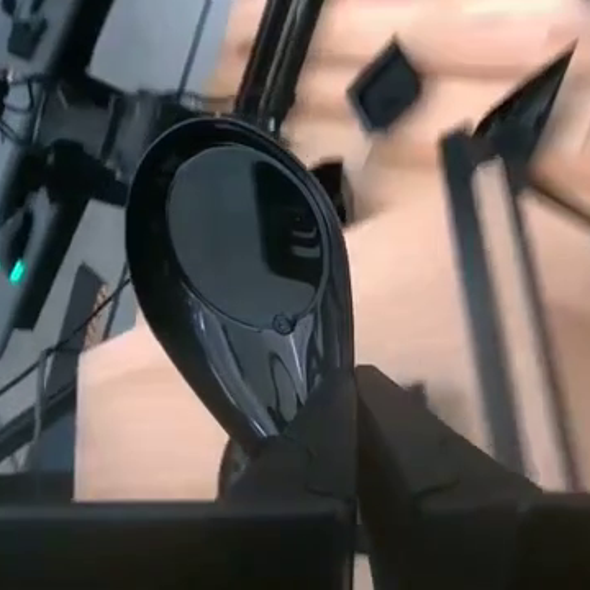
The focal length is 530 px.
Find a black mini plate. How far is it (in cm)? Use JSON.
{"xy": [384, 90], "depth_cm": 44.3}
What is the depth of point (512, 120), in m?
0.352
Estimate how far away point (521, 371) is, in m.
0.190
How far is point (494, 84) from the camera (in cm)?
38.3
